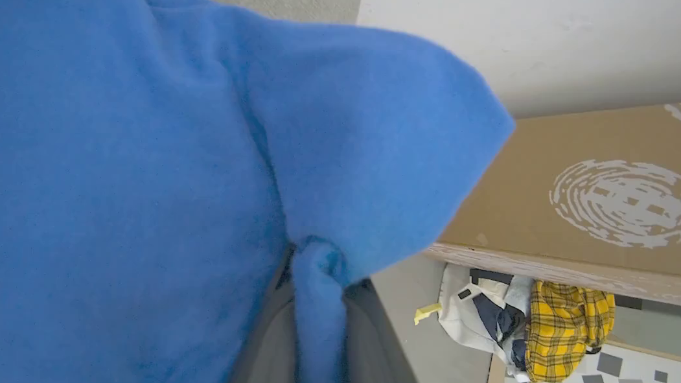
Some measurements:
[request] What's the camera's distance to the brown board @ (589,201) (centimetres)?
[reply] Roughly 47.0 cm.
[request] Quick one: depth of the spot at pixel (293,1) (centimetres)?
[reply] Roughly 22.4 cm.
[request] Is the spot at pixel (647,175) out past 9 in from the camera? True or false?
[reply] True.
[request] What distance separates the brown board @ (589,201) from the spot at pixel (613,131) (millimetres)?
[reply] Roughly 103 mm.
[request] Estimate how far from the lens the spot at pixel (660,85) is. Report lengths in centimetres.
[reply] Roughly 45.1 cm.
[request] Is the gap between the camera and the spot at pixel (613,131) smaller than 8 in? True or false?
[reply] False.
